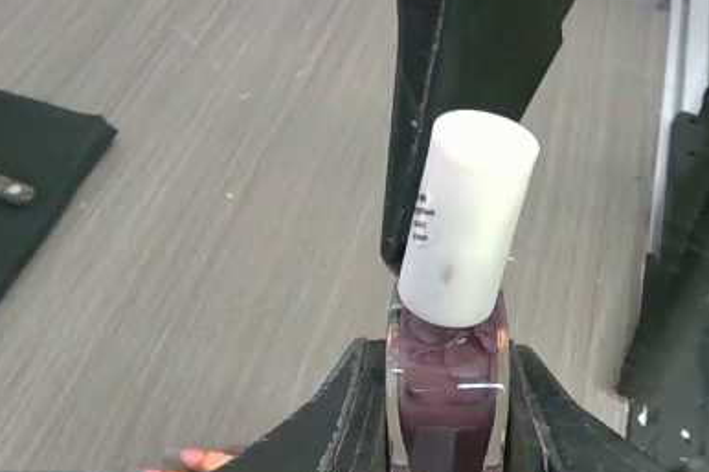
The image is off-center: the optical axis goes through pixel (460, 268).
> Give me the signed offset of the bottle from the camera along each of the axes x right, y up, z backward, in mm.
(-2, -8, -113)
